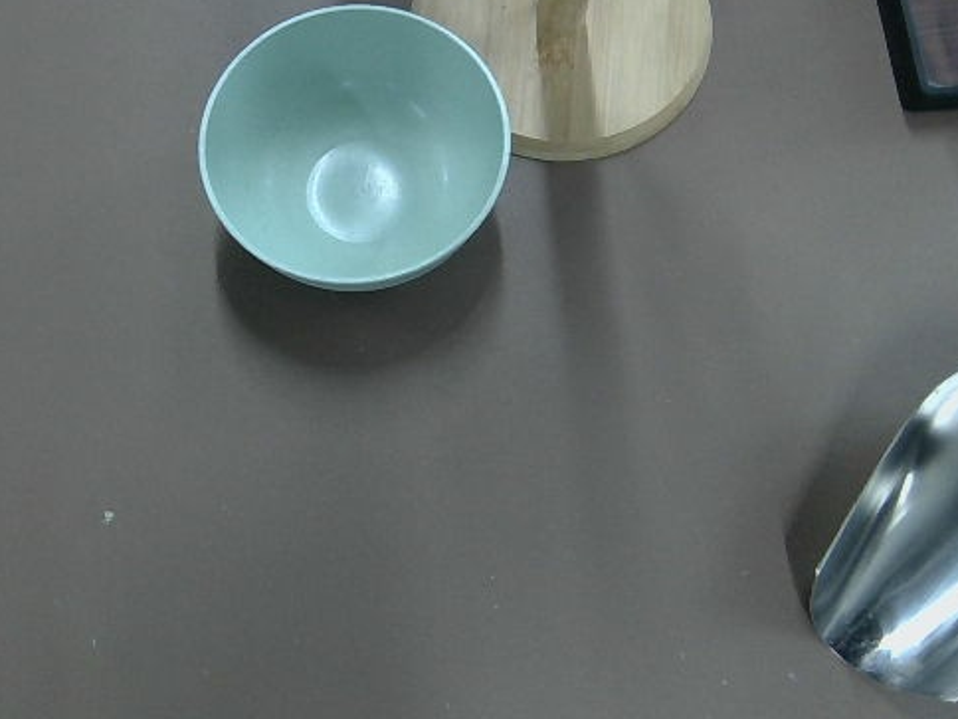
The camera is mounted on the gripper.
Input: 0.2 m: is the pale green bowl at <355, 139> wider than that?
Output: no
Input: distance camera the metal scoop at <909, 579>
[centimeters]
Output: about 36.0 cm
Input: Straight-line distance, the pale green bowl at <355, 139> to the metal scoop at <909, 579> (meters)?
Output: about 0.300 m
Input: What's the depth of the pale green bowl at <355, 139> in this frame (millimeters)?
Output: about 441 mm
